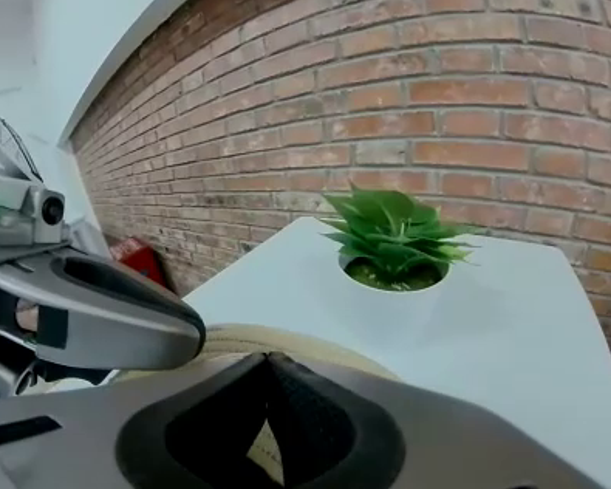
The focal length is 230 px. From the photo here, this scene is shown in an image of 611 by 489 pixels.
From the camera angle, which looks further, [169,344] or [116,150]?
[116,150]

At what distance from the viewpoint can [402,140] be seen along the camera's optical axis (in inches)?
18.08

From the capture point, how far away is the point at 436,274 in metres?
0.208

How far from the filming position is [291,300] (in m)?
0.347

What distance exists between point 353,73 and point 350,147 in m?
0.163

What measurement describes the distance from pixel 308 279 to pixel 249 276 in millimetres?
111

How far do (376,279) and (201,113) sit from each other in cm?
75.0

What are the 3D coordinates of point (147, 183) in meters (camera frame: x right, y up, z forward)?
(-0.806, 0.320, 1.016)

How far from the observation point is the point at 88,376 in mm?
89

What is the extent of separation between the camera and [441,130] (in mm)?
417

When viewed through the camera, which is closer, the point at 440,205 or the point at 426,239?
the point at 426,239

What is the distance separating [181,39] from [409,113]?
2.447ft

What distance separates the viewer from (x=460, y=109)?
38.1cm

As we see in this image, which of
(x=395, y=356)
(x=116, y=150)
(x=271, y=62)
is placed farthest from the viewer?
(x=116, y=150)

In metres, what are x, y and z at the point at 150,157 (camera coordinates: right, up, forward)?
(-0.709, 0.413, 0.901)

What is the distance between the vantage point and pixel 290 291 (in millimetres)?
368

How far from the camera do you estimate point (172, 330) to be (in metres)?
0.093

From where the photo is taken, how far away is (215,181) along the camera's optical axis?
0.766 meters

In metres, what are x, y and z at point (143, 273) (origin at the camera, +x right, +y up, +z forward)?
(-0.961, -0.178, 1.185)

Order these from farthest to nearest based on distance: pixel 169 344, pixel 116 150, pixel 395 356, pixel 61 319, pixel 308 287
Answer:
pixel 116 150, pixel 308 287, pixel 395 356, pixel 169 344, pixel 61 319

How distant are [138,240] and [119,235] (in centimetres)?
60.0

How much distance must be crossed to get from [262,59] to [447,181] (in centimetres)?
52.7

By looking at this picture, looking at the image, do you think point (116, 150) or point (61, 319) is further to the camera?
point (116, 150)
